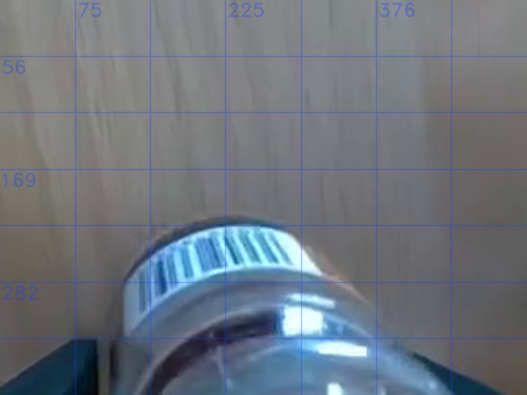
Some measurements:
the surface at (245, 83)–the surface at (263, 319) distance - 4.1 cm.
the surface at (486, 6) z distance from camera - 10.9 cm.
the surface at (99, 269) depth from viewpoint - 10.4 cm.
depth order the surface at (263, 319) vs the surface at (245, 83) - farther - The surface at (245, 83).
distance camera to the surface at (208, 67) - 10.1 cm.
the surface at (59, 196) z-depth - 10.0 cm.
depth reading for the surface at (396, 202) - 11.4 cm.
